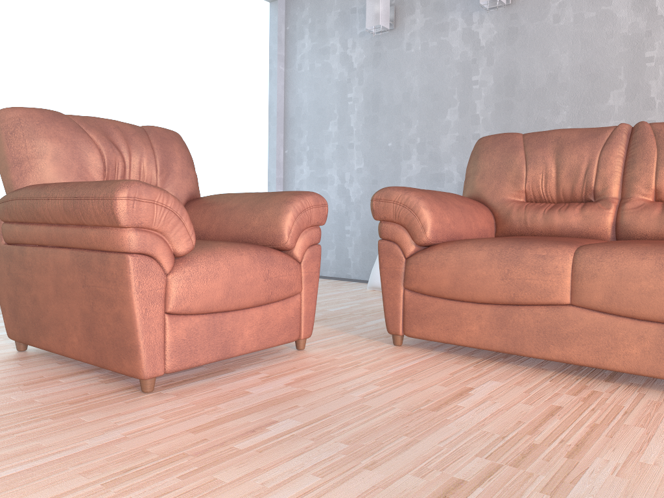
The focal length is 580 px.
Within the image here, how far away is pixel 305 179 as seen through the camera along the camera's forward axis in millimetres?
4861

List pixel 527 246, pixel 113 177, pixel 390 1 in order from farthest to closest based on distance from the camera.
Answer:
pixel 390 1 > pixel 113 177 > pixel 527 246

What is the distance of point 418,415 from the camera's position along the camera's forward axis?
1548 millimetres

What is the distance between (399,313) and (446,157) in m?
2.04

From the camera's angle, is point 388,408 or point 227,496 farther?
point 388,408

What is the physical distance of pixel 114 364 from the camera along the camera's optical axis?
5.67ft

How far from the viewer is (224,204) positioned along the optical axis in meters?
2.36

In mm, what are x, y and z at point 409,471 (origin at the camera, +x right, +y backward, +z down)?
(163, -1210, 467)

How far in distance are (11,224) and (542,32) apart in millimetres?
3207

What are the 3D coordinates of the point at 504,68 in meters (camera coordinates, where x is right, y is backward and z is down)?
(1.13, -3.79, -1.19)

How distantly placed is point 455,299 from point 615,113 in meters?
1.98

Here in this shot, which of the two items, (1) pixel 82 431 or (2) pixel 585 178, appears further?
(2) pixel 585 178

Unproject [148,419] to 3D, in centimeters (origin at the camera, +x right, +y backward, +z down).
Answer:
(-47, -148, 44)

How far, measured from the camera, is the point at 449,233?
2.33 m

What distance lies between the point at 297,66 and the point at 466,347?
130 inches

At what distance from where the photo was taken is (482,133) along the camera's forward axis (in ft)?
12.8

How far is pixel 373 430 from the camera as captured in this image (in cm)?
143

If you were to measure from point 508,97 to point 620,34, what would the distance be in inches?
28.3

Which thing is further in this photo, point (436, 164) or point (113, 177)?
point (436, 164)

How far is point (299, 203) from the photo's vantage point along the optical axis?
216cm

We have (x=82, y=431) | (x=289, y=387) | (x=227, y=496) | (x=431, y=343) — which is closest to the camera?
(x=227, y=496)

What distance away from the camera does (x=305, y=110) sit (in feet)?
15.9

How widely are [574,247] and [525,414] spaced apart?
66cm
